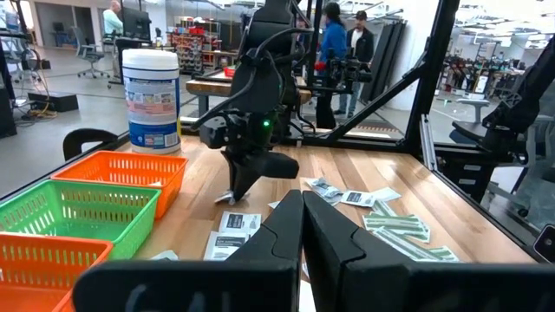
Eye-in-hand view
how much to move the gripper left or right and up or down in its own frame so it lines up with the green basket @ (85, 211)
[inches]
It's 10.7in to the left and 5.4in down in the gripper's frame.
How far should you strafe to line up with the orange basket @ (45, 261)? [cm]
Something like 23.4cm to the left.
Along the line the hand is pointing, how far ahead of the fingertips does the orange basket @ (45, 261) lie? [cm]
Something like 11.8cm.
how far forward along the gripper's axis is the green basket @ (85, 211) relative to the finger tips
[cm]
Something like 22.9cm.
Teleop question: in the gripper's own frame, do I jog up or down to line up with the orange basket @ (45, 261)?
Shift down.
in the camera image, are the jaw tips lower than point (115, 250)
No.
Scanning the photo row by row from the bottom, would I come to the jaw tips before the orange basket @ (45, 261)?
No.
